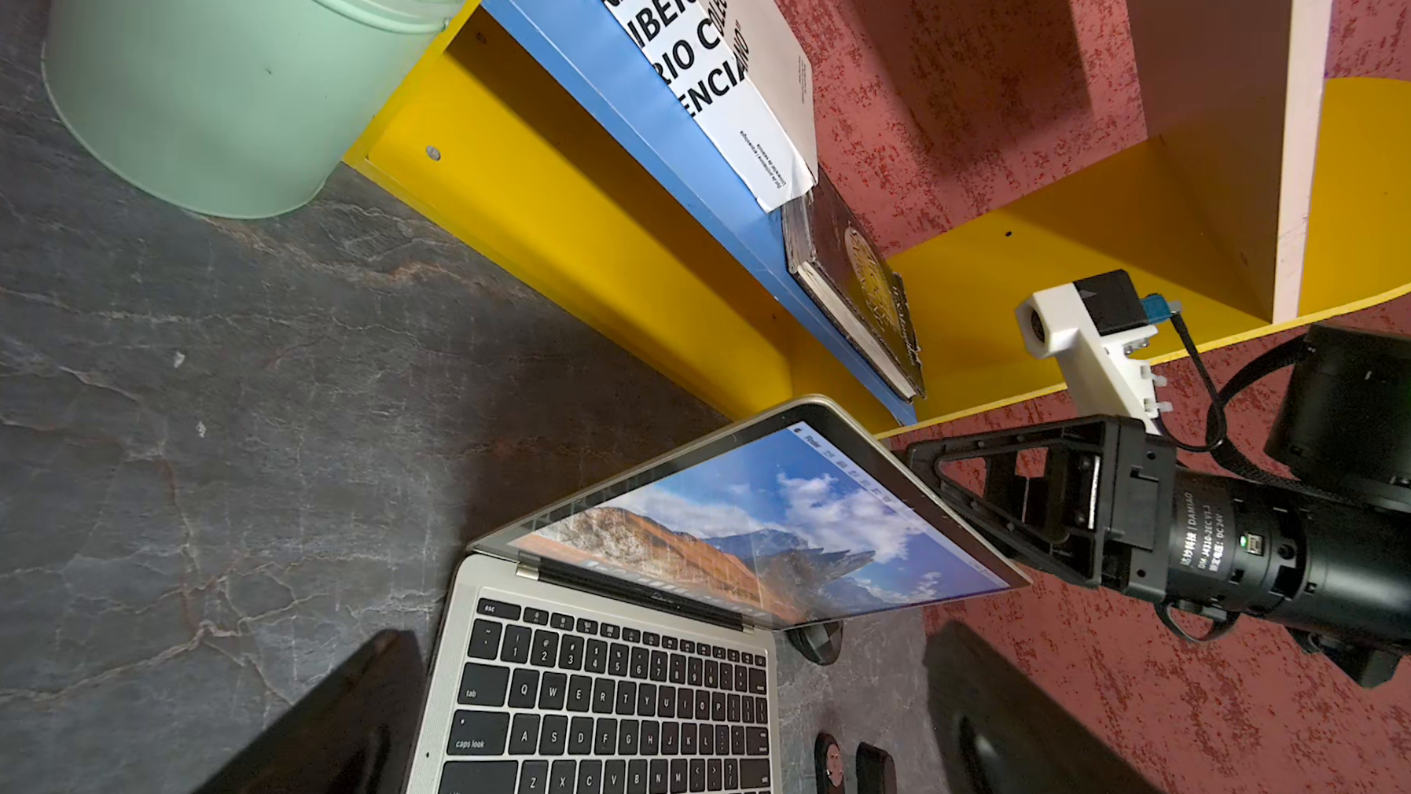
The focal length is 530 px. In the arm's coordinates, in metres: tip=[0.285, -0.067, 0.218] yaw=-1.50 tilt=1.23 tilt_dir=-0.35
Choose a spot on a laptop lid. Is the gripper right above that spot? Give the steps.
Laptop lid: at (779, 522)
Where the gripper would land: (269, 682)
Gap right in the image ≈ 0.148 m
Gap up in the image ≈ 0.063 m
Image right, in the arm's axes = (cos(yaw), sin(yaw)) = (cos(-1.50), sin(-1.50)) = (0.071, -0.997)
Image up, in the arm's axes = (-sin(yaw), cos(yaw)) = (0.997, 0.071)
Move = gap right × image right + gap up × image up = 0.148 × (0.071, -0.997) + 0.063 × (0.997, 0.071) = (0.073, -0.143) m
Target = tip + move = (0.285, -0.067) + (0.073, -0.143) = (0.358, -0.210) m
Length of the move = √(0.073² + (-0.143)²) = 0.161 m
Lined up (within 0.02 m)? 0.161 ≥ 0.02, so no
